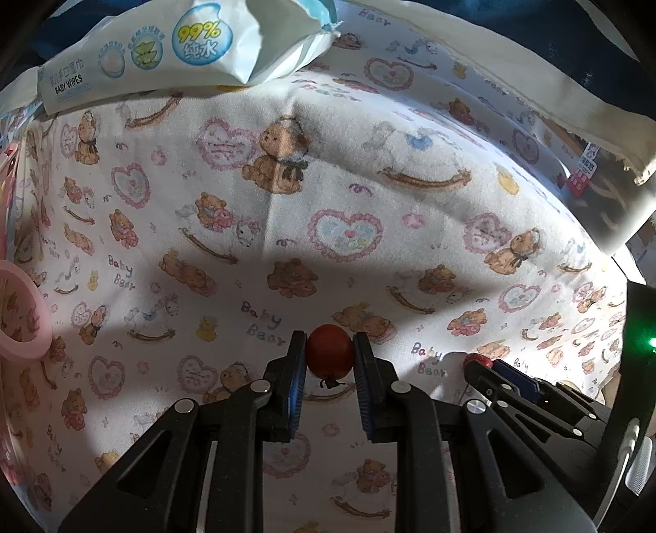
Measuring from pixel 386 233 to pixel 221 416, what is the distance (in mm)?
105

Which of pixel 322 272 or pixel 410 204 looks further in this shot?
pixel 322 272

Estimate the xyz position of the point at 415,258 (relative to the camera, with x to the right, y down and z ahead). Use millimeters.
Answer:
(47, -8, 128)

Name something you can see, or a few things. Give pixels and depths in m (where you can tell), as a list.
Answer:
- small red fruit [330,353]: 0.110 m
- wipes pack [172,53]
- cloth [369,197]: 0.106 m

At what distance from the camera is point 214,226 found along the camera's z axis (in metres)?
0.128

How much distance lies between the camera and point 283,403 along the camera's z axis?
7.3cm

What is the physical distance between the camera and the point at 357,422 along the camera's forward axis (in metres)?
0.143

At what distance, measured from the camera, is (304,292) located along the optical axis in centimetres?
15.7

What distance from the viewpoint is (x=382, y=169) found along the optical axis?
96mm

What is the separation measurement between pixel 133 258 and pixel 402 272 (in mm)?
194

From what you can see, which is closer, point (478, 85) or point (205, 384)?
point (205, 384)

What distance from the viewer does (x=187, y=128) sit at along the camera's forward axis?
87 mm

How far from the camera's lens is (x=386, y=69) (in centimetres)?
13.6

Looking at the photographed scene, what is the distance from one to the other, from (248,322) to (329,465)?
10.9 centimetres

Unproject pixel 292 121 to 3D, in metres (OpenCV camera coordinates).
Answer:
(-0.014, -0.060, 0.085)

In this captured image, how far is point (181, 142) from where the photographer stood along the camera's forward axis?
0.302 ft

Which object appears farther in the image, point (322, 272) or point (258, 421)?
point (322, 272)

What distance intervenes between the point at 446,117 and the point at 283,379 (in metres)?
0.173
